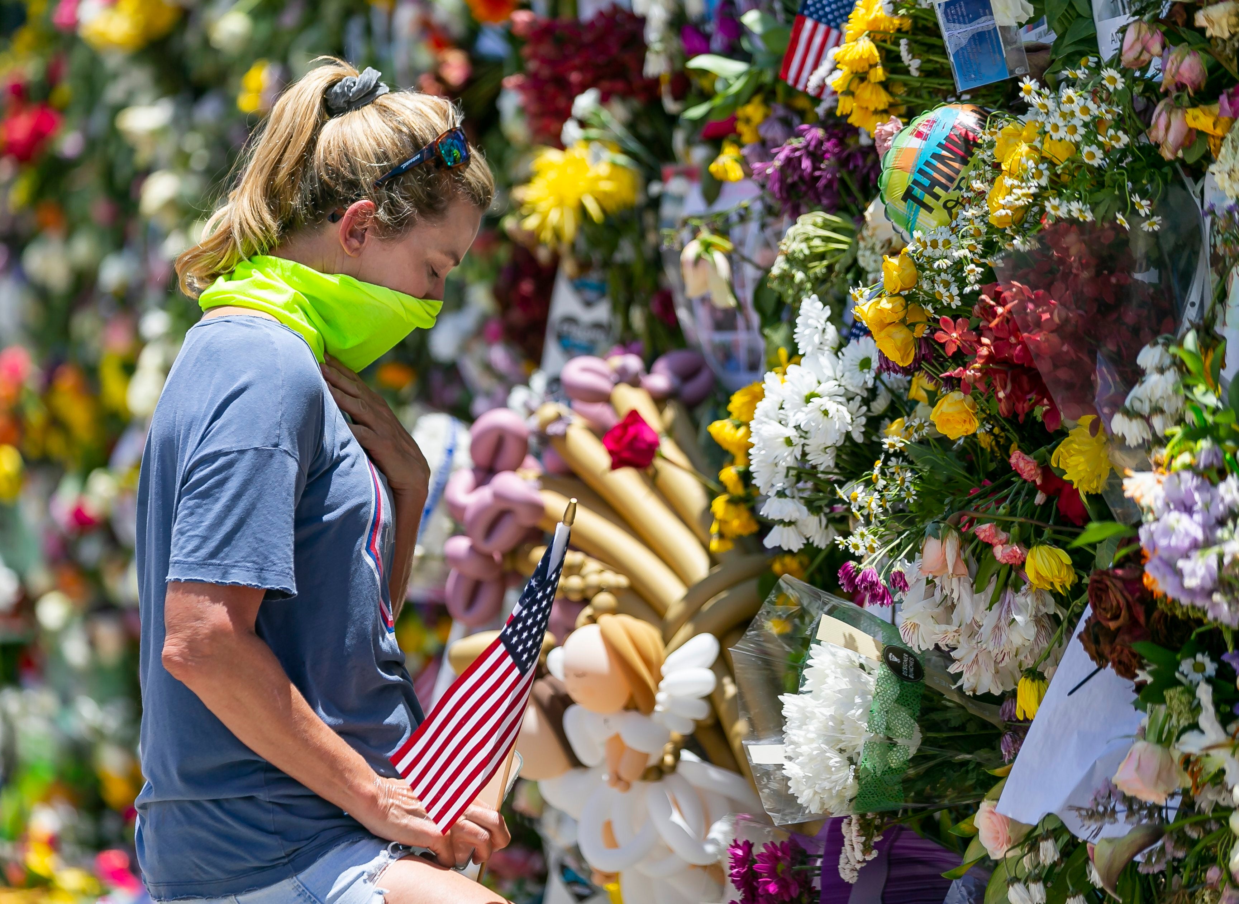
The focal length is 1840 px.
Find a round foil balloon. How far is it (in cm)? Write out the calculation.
Position in the image: (929, 167)
Endpoints: (899, 228), (960, 104)
Apparent size = √((960 - 899)² + (228 - 104)²) = 138 px
Real size ≈ 13.4 cm
Depth = focal length × real size / apparent size = 1840 × 13.4 / 138 = 178.7 cm
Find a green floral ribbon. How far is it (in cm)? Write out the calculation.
Position in the image: (887, 742)
Endpoints: (875, 811), (899, 678)
Apparent size = √((899 - 875)² + (811 - 678)²) = 135 px
Real size ≈ 13.2 cm
Depth = focal length × real size / apparent size = 1840 × 13.2 / 135 = 179.9 cm
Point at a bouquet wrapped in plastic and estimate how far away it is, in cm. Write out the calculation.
Position in the image: (853, 713)
Endpoints: (736, 644), (986, 790)
Apparent size = √((986 - 736)² + (790 - 644)²) = 290 px
Real size ≈ 28.7 cm
Depth = focal length × real size / apparent size = 1840 × 28.7 / 290 = 182.1 cm
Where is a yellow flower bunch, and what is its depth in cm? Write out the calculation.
Position in the image: (574, 191)
Endpoints: (520, 214), (627, 166)
Apparent size = √((627 - 520)² + (214 - 166)²) = 117 px
Real size ≈ 16.6 cm
Depth = focal length × real size / apparent size = 1840 × 16.6 / 117 = 261.1 cm
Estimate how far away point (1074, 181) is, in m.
1.62
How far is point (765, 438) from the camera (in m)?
1.94
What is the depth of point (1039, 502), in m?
1.68
